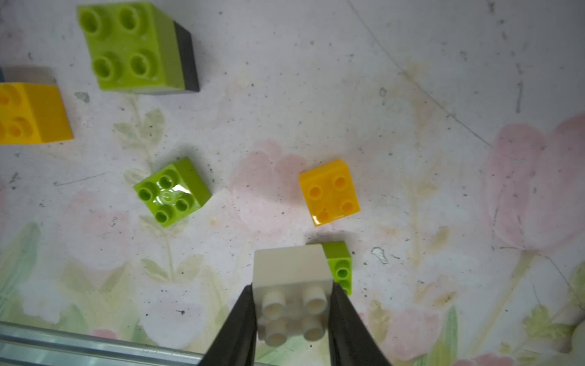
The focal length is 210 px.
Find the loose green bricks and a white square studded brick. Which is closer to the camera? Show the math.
Loose green bricks: at (340, 268), depth ≈ 14.2 cm
White square studded brick: at (291, 270), depth ≈ 8.8 cm
Comparison: 8.8 < 14.2
Answer: white square studded brick
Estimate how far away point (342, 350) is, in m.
0.07
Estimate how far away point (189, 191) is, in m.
0.13
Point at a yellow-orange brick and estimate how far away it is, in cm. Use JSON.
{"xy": [328, 191], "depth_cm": 13.0}
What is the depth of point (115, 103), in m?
0.13
